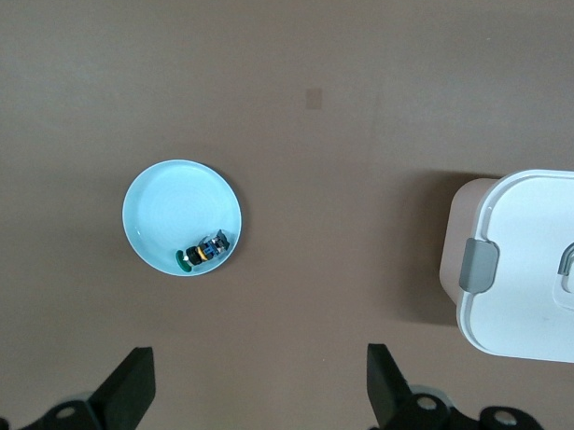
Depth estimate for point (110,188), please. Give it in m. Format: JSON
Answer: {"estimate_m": 0.572}
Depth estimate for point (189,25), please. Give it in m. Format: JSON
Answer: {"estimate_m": 0.524}
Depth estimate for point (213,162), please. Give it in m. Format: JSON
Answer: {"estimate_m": 0.561}
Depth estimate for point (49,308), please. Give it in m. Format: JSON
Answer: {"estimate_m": 0.613}
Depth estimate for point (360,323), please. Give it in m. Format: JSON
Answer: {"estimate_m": 0.608}
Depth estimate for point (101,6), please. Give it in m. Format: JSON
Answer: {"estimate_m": 0.520}
